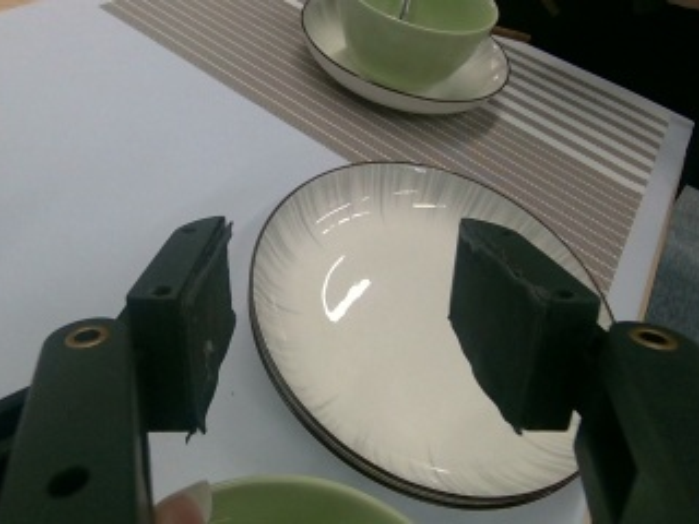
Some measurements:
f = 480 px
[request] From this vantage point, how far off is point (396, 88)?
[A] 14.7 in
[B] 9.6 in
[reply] [A] 14.7 in
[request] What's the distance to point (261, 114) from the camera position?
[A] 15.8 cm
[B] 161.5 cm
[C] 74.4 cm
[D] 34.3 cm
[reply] [D] 34.3 cm
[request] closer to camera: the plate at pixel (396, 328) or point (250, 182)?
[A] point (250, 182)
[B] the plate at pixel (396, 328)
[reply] [B] the plate at pixel (396, 328)
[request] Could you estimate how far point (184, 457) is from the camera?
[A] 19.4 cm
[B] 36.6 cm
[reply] [A] 19.4 cm
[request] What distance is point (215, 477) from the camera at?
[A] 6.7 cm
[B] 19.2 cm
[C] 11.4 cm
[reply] [B] 19.2 cm
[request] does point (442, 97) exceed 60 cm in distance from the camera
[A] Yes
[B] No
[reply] [B] No
